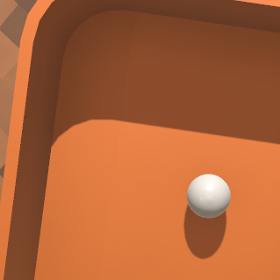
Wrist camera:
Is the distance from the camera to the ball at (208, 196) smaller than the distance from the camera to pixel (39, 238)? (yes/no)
yes
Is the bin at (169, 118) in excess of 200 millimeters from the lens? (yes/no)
yes
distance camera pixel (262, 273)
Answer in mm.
309 millimeters
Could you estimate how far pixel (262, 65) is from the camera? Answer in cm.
30.4 centimeters
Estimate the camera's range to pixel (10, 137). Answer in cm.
26.4 centimeters
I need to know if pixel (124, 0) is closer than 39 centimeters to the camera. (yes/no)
yes
